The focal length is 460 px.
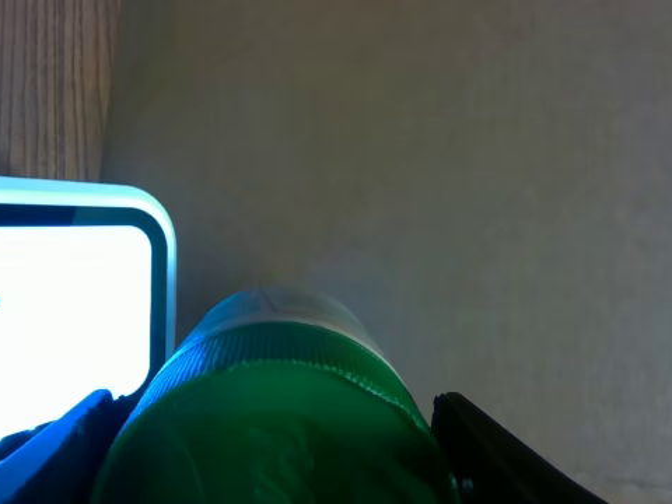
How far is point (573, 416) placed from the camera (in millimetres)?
194

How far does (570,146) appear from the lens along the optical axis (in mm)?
207

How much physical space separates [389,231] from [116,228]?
0.410 feet

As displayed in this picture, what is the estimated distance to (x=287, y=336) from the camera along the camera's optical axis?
0.277 ft

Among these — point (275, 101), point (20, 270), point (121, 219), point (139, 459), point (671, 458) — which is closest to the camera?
point (139, 459)

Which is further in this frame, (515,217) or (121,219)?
(515,217)

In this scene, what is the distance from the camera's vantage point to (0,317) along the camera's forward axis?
0.116m

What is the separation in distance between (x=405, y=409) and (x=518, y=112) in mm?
179

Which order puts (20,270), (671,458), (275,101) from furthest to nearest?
(275,101)
(671,458)
(20,270)

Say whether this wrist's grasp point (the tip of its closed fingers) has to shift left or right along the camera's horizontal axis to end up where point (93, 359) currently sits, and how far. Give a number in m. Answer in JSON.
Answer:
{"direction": "left", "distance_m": 0.069}

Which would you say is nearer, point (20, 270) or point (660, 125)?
point (20, 270)

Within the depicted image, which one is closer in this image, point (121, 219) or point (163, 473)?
point (163, 473)

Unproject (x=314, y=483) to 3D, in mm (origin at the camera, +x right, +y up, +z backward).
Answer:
(-4, -38, -74)

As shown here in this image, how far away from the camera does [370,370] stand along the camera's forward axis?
0.082 meters

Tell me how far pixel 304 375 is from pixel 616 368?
0.169 metres

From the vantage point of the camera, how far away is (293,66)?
0.803ft

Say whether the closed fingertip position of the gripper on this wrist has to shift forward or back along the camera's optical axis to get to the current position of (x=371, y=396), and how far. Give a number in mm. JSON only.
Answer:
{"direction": "back", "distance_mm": 20}

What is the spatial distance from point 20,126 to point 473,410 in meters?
0.217

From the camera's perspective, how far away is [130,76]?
0.256 metres

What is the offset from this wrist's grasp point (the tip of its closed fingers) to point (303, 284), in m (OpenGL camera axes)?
(-0.007, 0.018, -0.133)

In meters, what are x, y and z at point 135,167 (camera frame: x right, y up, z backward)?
(-0.119, 0.050, -0.257)

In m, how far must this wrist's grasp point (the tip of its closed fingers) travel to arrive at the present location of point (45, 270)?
0.087

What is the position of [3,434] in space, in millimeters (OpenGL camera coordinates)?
(-94, -52, -119)

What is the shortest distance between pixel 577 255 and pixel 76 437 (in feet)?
0.643

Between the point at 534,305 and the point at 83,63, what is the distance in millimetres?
250

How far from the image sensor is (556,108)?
210mm

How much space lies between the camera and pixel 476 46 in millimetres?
223
